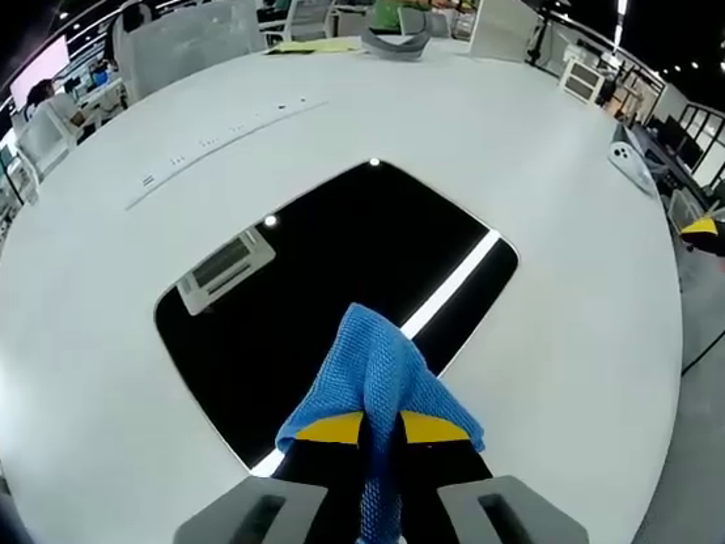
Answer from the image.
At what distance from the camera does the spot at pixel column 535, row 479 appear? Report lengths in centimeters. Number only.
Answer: 11.2
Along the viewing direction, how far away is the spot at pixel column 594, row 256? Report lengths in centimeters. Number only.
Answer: 21.1
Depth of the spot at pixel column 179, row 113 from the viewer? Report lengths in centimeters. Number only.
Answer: 35.9
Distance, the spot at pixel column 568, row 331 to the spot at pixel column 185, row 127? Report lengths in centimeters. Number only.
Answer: 52.6
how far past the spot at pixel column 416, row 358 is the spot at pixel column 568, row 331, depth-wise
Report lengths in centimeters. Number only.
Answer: 4.1
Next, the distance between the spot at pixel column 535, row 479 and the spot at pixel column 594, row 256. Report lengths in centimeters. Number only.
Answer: 22.2
